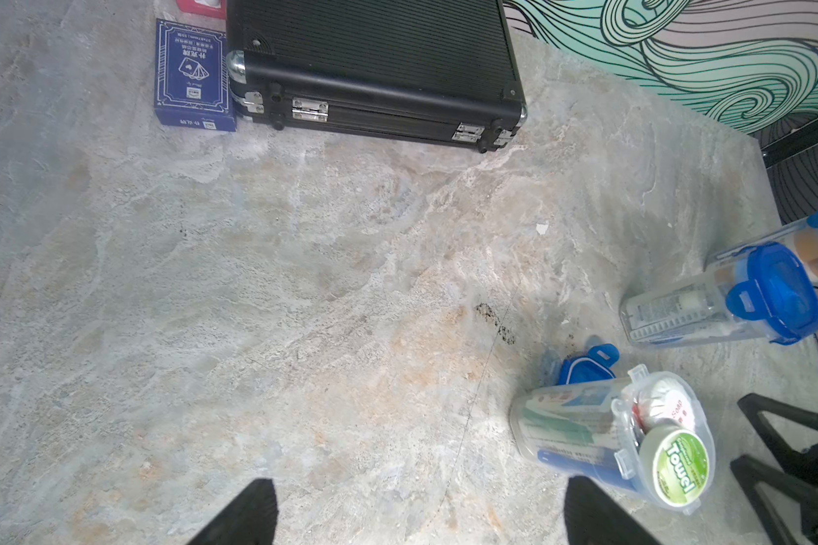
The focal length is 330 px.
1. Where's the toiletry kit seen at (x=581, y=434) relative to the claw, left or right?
right
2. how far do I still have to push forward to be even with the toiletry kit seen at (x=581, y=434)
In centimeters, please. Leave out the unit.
11.3
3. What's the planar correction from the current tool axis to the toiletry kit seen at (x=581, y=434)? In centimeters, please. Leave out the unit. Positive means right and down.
11.9, 10.4
